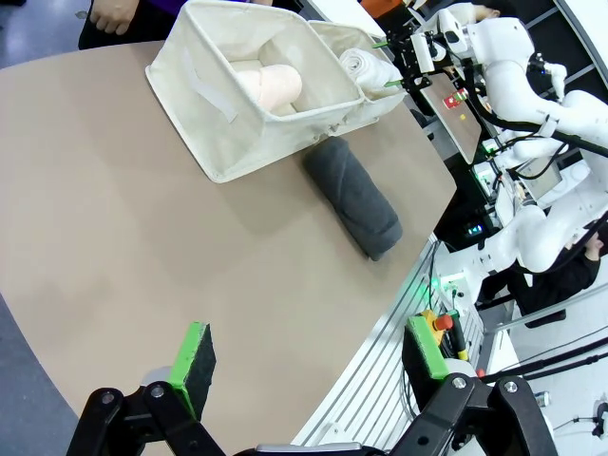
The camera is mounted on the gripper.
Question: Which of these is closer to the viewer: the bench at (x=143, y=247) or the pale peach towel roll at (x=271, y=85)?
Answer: bench

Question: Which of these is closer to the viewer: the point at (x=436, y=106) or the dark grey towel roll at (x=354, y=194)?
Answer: dark grey towel roll at (x=354, y=194)

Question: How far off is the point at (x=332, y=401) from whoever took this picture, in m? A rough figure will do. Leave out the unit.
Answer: 0.60

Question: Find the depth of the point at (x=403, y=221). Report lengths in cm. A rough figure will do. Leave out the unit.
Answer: 74

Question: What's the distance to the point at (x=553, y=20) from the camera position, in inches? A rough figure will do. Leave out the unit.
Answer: 104

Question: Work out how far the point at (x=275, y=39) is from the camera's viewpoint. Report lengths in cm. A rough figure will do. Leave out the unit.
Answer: 58

